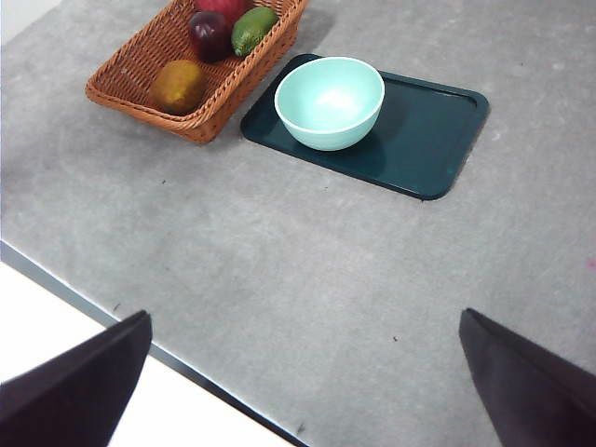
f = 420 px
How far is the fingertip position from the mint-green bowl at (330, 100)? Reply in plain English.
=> The separation between the fingertips and the mint-green bowl at (330, 100) measures 426 mm.
